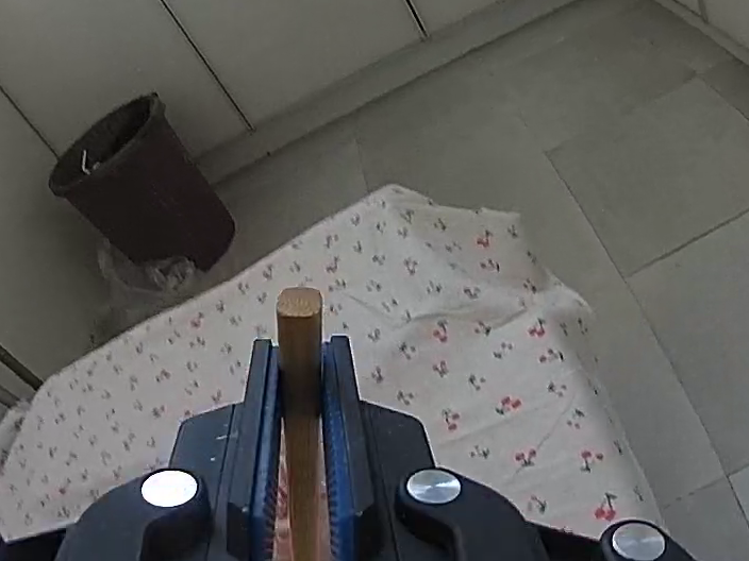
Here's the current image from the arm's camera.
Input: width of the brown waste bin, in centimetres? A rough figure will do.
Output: about 21 centimeters
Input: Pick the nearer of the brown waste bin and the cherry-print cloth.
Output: the cherry-print cloth
